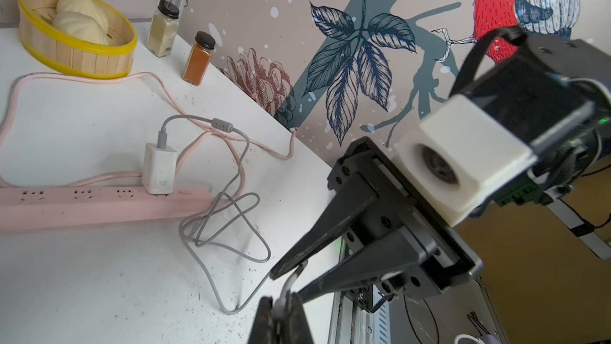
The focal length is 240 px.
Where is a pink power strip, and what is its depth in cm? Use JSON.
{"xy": [21, 209], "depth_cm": 23.7}
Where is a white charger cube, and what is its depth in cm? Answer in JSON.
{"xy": [159, 158], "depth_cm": 31.3}
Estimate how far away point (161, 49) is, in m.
0.567
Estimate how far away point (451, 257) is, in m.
0.141
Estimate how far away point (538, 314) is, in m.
0.850
